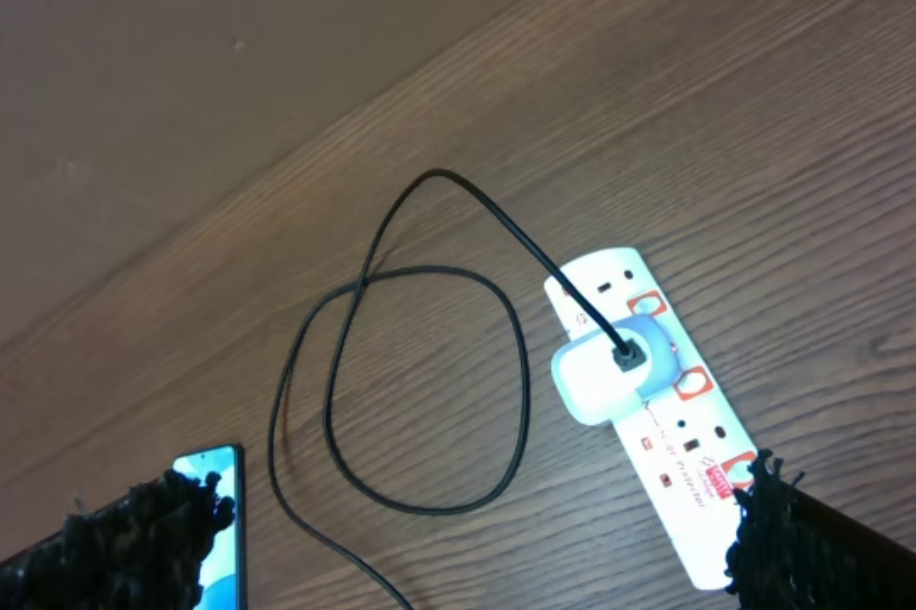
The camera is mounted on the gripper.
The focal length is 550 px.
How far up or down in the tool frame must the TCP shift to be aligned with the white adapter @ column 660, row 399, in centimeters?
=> Move the gripper 11.5 centimeters down.
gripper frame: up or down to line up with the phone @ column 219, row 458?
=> Move the gripper down.
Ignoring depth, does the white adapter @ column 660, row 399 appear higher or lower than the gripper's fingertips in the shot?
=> In the shot, the white adapter @ column 660, row 399 appears higher than the gripper's fingertips.
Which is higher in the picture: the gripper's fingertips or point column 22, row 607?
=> In the picture, the gripper's fingertips appear higher than point column 22, row 607.
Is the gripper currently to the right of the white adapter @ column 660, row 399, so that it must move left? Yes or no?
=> no
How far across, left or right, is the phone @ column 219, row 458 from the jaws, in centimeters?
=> 22.3 centimeters to the left, approximately.
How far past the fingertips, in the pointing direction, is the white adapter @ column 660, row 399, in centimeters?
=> The white adapter @ column 660, row 399 is 20.0 centimeters ahead.
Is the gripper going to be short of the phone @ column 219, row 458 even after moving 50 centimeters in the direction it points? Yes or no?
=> no
